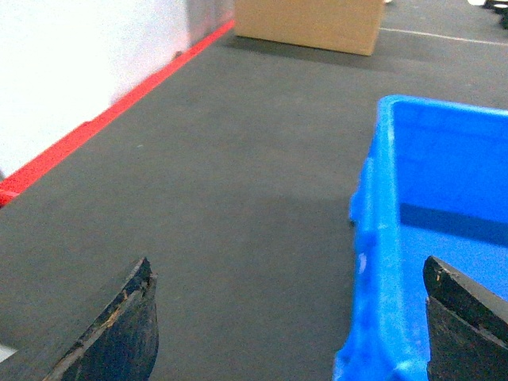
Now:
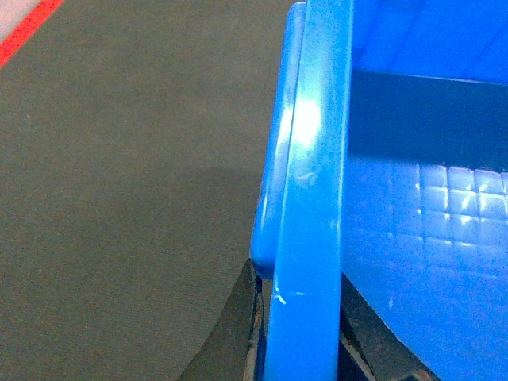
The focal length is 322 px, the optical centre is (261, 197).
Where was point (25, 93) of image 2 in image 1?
[139, 130]
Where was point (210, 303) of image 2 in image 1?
[279, 290]
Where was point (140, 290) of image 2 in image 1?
[223, 273]
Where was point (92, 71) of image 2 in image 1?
[189, 121]
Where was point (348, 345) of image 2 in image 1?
on the gripper
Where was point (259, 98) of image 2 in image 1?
[320, 153]
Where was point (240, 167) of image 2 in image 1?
[305, 198]
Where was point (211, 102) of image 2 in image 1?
[281, 151]
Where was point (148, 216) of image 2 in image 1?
[231, 223]
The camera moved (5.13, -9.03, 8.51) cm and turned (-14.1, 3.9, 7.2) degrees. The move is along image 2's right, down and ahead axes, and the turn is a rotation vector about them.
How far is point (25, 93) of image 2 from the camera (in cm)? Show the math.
In image 1: (139, 130)
Lens distortion: small
Corrected for the turn = (139, 130) rotated by (14.1, -3.9, -7.2) degrees = (88, 57)
Shift in x = 88 - 25 = 63 px
Pixels from centre = 88 - 261 = -173 px
Depth = (focal length × move right - pixels from centre × move ahead) / shift = (322 × 5.13 - (-173) × 8.51) / 63 = (1651.86 - (-1472.23)) / 63 = 3124.09 / 63 = 49.6 cm
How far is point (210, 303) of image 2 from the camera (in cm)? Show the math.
In image 1: (279, 290)
Lens distortion: small
Corrected for the turn = (279, 290) rotated by (14.1, -3.9, -7.2) degrees = (263, 207)
Shift in y = 207 - 303 = -96 px
Pixels from centre = 207 - 197 = 10 px
Depth = (focal length × move down - pixels from centre × move ahead) / shift = (322 × (-9.03) - 10 × 8.51) / (-96) = (-2907.66 - 85.1) / (-96) = -2992.76 / (-96) = 31.2 cm
